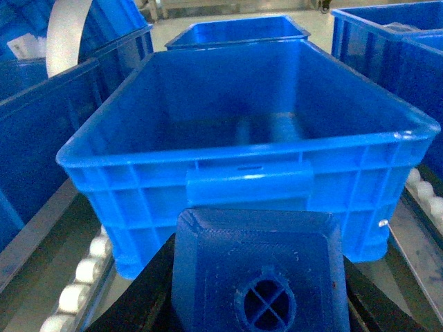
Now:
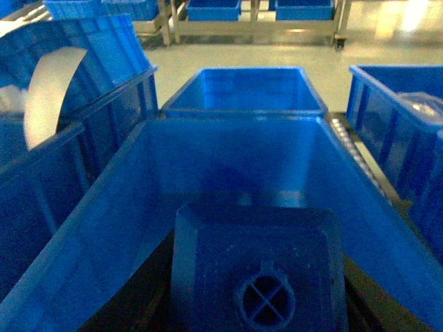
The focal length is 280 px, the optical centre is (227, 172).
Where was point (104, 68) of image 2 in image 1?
[108, 18]
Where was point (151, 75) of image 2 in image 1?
[147, 32]
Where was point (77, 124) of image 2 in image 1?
[93, 58]
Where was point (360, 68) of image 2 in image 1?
[342, 10]
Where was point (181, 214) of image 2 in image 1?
on the gripper
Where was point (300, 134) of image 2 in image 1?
[287, 56]
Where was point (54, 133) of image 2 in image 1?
[76, 64]
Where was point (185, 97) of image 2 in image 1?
[183, 43]
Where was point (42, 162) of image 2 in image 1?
[70, 85]
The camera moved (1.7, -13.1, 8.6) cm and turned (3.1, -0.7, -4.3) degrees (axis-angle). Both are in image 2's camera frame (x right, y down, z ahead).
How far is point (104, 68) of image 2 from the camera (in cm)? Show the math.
Match in image 1: (108, 18)
Lens distortion: small
Corrected for the turn = (108, 18) rotated by (-3.1, 0.7, 4.3) degrees = (126, 30)
Shift in y = 30 − 68 = -38 px
Pixels from centre = 30 − 172 = -142 px
Depth = (focal length × move down − pixels from centre × move ahead) ÷ shift = (280 × (-13.1) − (-142) × 8.6) ÷ (-38) = (-3668 − (-1221.2)) ÷ (-38) = -2446.8 ÷ (-38) = 64.4 cm
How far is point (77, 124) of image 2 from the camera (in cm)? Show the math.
Match in image 1: (93, 58)
Lens distortion: small
Corrected for the turn = (93, 58) rotated by (-3.1, 0.7, 4.3) degrees = (108, 67)
Shift in y = 67 − 124 = -57 px
Pixels from centre = 67 − 172 = -105 px
Depth = (focal length × move down − pixels from centre × move ahead) ÷ shift = (280 × (-13.1) − (-105) × 8.6) ÷ (-57) = (-3668 − (-903)) ÷ (-57) = -2765 ÷ (-57) = 48.5 cm
